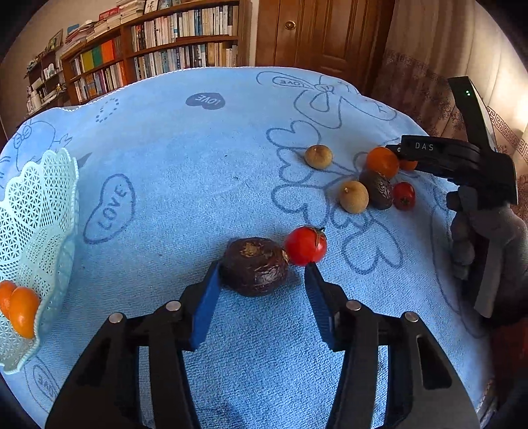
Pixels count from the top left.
Which way must the dark wrinkled fruit @ (253, 265) move to reach the tomato @ (404, 197), left or right? Answer: Right
Using the wrist camera's axes, express the position of the blue towel @ (191, 161) relative to the tomato @ (404, 197) as left/right, up/down and forward/back distances. In millimeters, please. Answer: Left 211mm, up 36mm, forward 25mm
Do you think the dark wrinkled fruit @ (253, 265) is too wide for the gripper fingers if they open to 17mm? Answer: Yes
If the tomato @ (404, 197) were pushed to the dark wrinkled fruit @ (253, 265), would it move closer to the viewer or farther from the viewer? Answer: Closer
Compared with the blue towel @ (191, 161), is the dark wrinkled fruit @ (253, 265) down or up in the picture? Answer: Down
